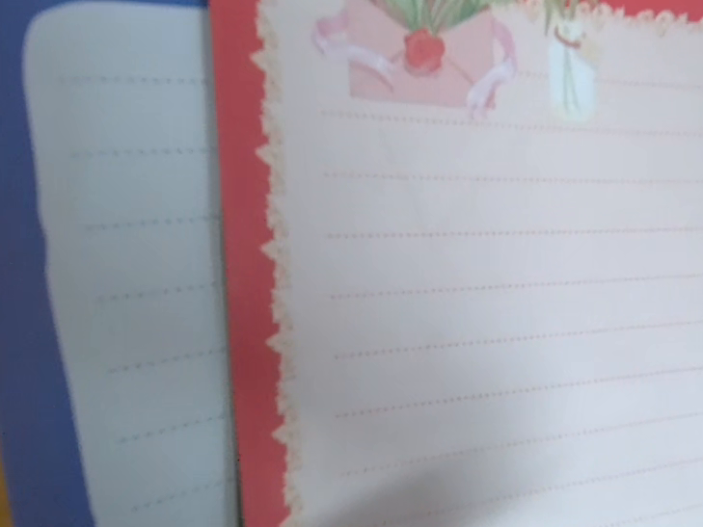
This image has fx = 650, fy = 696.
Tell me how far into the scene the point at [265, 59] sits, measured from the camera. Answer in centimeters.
10.3 cm.
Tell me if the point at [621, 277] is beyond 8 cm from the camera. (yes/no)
Yes.
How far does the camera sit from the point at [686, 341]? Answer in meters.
0.118 m.
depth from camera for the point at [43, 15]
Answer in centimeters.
9.7 cm.
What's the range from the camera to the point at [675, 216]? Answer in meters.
0.117 m.
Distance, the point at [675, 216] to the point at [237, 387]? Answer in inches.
3.3 in.
